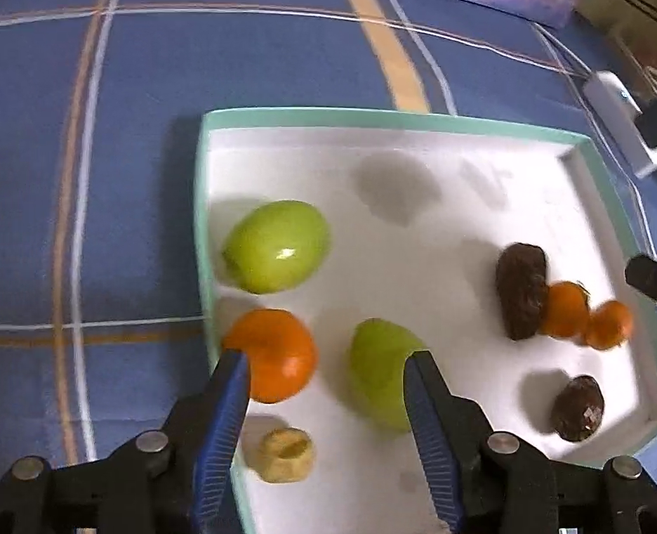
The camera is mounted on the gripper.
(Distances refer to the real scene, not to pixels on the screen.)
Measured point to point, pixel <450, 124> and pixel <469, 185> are 4.2 centimeters apart.
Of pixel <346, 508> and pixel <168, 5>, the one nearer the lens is pixel <346, 508>.
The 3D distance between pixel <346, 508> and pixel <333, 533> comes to 1.4 centimeters.
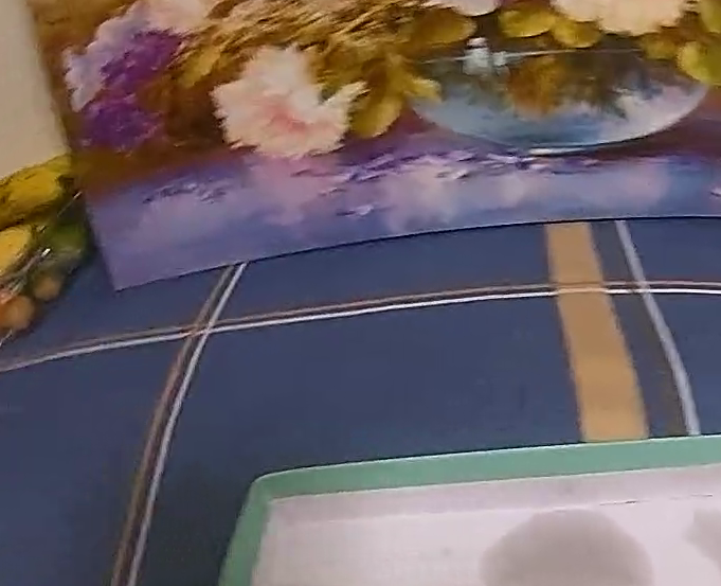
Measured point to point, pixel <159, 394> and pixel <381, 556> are 16.5 centimeters apart.
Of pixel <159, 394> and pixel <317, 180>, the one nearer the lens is pixel <159, 394>.
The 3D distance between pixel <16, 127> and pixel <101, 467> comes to 32.6 centimeters.
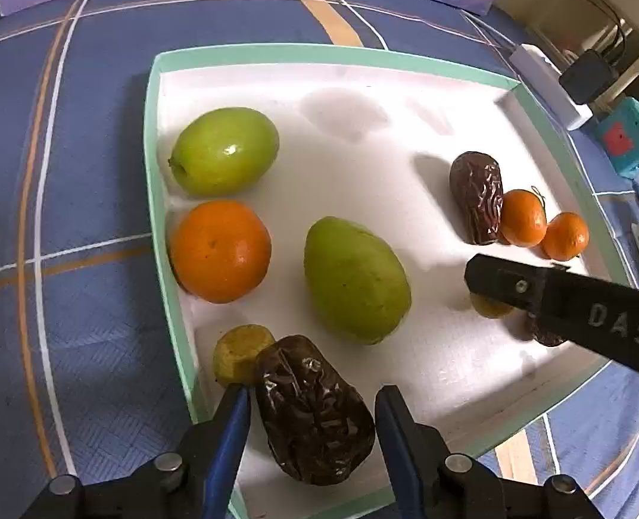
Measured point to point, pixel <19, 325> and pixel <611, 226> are 45.5 centimeters apart.
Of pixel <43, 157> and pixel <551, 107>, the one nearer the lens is pixel <43, 157>.
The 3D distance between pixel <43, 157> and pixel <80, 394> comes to 12.8 centimeters.
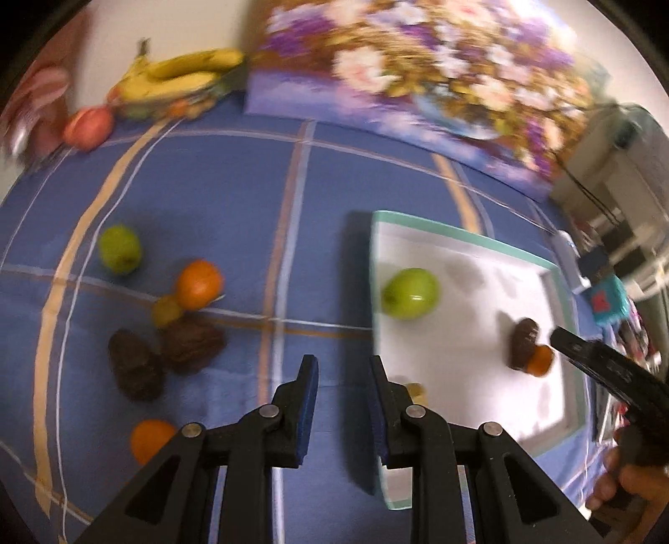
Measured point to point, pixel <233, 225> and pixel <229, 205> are 2.5 centimeters apart.
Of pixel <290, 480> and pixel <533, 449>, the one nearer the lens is pixel <290, 480>.
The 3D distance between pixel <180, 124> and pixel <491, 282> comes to 45.3 centimeters.
